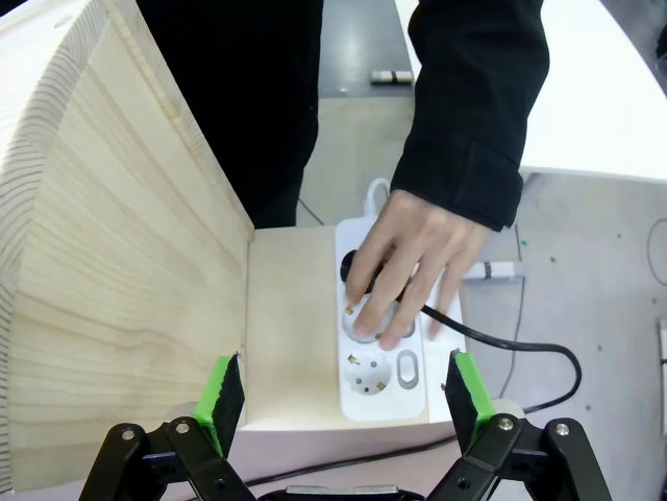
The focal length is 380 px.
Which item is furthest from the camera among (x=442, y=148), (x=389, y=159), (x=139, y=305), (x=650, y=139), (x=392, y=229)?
(x=389, y=159)

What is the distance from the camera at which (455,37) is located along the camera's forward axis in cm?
21.8

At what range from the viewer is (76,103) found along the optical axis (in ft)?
0.366

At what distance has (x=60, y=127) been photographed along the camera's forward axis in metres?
0.105

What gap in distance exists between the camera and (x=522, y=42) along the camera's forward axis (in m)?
0.208

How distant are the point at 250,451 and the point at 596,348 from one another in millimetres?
1441

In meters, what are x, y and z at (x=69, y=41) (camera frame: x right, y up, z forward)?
(-0.100, 0.082, 0.098)

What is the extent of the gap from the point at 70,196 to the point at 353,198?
4.609 ft

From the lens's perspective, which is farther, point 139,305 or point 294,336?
point 294,336

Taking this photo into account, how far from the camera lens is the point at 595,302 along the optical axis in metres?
1.284

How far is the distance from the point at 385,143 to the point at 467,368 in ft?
5.144

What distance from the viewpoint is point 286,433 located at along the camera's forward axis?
1.181 ft

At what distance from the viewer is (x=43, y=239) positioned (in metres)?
0.102

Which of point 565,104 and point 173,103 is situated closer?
point 173,103

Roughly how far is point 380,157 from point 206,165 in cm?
138.7

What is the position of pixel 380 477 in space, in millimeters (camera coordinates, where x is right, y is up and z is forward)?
(48, -224, 341)

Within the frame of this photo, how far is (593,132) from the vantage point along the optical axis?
0.491 m

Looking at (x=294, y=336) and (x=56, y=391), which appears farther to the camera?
(x=294, y=336)

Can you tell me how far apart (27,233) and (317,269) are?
28.3 centimetres

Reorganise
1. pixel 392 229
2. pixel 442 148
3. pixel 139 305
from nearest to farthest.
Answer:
pixel 139 305 < pixel 442 148 < pixel 392 229

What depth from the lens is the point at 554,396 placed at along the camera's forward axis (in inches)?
46.28

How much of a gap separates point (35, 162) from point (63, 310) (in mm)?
55

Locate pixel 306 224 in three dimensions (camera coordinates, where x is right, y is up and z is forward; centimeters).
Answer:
(-10.7, 13.3, 146.3)
